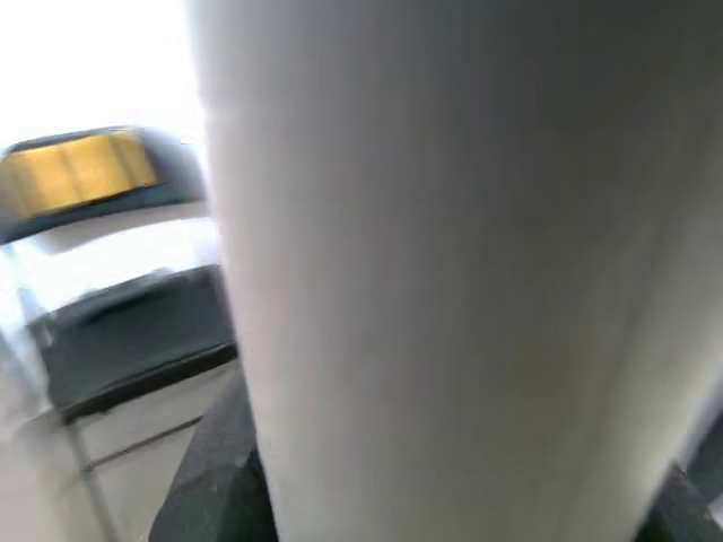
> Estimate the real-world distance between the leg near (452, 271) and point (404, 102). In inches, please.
roughly 0.7 inches
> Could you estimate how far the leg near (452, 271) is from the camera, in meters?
I'd say 0.046 meters.
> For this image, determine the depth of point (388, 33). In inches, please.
Roughly 1.7 inches.
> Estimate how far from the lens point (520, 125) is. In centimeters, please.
Its depth is about 4.2 centimeters.
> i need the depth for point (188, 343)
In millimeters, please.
I'd estimate 812 millimeters.
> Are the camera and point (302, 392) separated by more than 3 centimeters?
Yes.
